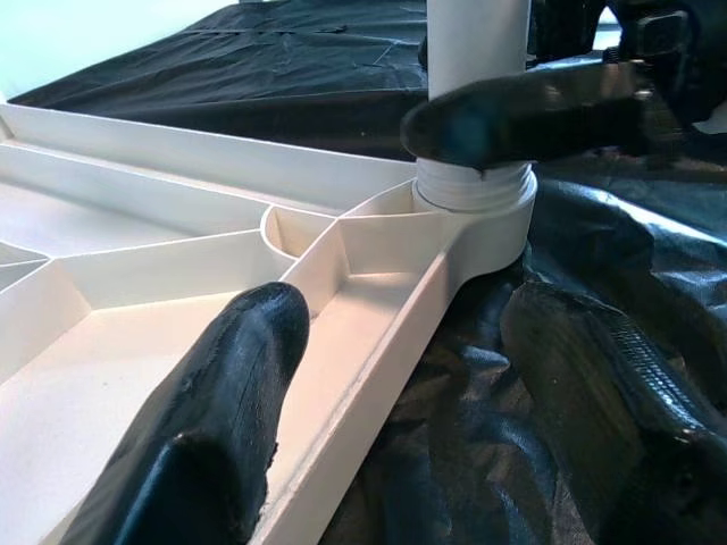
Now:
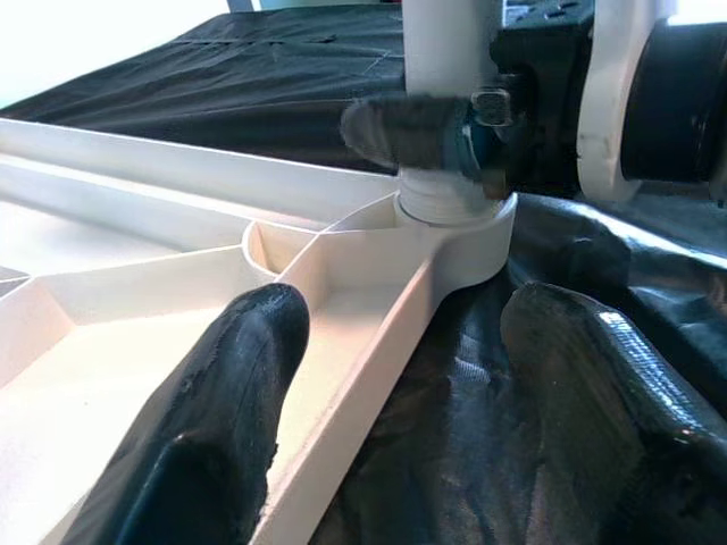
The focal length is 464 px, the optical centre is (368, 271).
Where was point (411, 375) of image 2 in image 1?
[431, 360]
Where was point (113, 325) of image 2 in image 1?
[129, 308]
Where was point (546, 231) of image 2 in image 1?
[567, 217]
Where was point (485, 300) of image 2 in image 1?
[505, 286]
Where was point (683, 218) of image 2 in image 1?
[707, 205]
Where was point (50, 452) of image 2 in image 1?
[70, 432]
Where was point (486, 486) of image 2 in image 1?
[509, 470]
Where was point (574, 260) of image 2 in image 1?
[595, 247]
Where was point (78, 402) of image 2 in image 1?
[97, 383]
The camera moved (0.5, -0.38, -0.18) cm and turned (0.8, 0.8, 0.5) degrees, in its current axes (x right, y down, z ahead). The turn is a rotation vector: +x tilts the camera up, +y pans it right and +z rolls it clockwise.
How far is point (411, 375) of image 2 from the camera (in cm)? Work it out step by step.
In image 1: (431, 360)
Lens distortion: small
With the camera's turn undone = (431, 360) rotated by (-0.8, -0.8, -0.5) degrees = (425, 366)
Parallax in x = 425 - 411 = 14 px
Pixels from centre = 425 - 368 = 57 px
Depth = (focal length * move right - pixels from centre * move ahead) / parallax = (464 * 0.5 - 57 * (-0.18)) / 14 = (232 - (-10.26)) / 14 = 242.26 / 14 = 17.3 cm
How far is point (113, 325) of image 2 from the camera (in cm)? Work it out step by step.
In image 1: (129, 308)
Lens distortion: small
With the camera's turn undone = (129, 308) rotated by (-0.8, -0.8, -0.5) degrees = (121, 317)
Parallax in x = 121 - 113 = 8 px, too small to triangulate
Depth by eye ~ 21.6 cm
